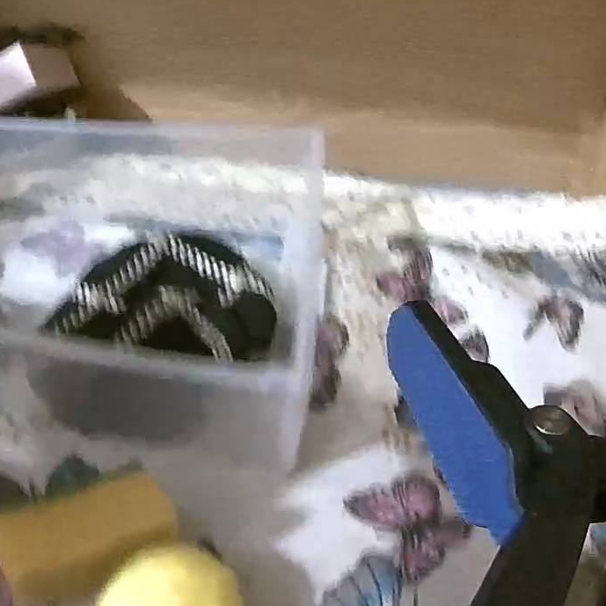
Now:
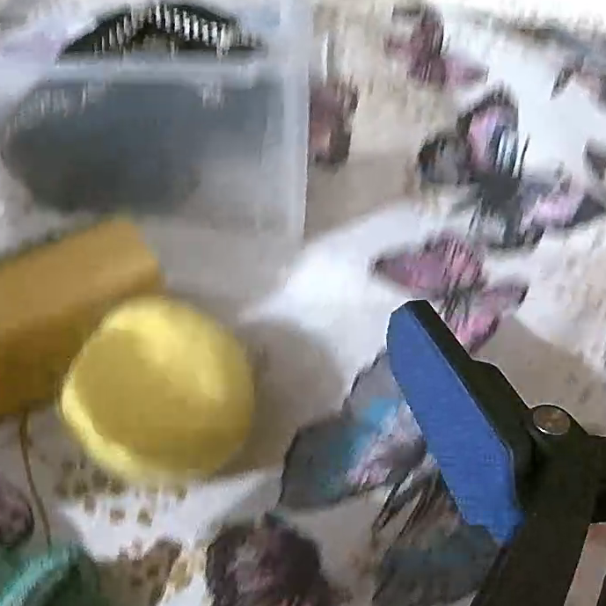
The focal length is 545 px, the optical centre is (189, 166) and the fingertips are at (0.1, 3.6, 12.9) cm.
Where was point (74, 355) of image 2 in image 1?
[102, 581]
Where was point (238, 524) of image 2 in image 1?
out of view
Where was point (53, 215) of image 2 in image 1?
[74, 436]
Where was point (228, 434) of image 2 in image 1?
out of view
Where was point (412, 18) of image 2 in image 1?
[406, 251]
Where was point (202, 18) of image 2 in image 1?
[213, 256]
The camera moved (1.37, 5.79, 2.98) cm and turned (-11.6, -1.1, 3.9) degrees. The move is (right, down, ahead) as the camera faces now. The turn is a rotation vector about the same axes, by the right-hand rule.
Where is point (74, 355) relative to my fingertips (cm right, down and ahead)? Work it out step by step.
In image 1: (102, 581)
Lens distortion: too large to triangulate
Depth by eye ≈ 14.6 cm
Right of the camera ≈ -3.3 cm
Down from the camera ≈ 5.4 cm
Offset = (right, down, depth) − fingertips = (-3.3, 5.4, 14.6) − (0.1, 3.6, 12.9) = (-3.4, 1.8, 1.7) cm
If I closed now, would that point be between the fingertips? no
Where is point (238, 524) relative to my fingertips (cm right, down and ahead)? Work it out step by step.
In image 1: out of view, so can't triangulate
Depth by eye ≈ 11.8 cm
Right of the camera ≈ 1.3 cm
Down from the camera ≈ 9.2 cm
Offset = (right, down, depth) − fingertips = (1.3, 9.2, 11.8) − (0.1, 3.6, 12.9) = (1.2, 5.6, -1.1) cm
If I closed now, would that point be between the fingertips? no
